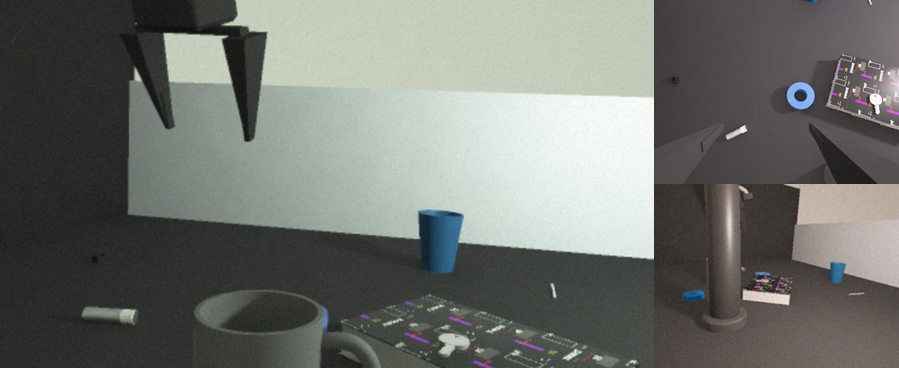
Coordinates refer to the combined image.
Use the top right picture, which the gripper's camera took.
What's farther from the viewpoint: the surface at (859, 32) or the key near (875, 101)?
surface at (859, 32)
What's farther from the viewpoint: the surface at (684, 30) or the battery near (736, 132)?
surface at (684, 30)
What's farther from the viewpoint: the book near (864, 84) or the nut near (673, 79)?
nut
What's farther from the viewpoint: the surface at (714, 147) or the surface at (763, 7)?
surface at (763, 7)
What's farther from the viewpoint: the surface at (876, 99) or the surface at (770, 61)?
surface at (770, 61)
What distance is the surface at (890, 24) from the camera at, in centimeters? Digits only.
35.3
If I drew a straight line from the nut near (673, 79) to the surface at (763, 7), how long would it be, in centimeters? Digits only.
35.4
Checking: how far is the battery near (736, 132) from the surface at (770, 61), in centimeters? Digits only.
21.0
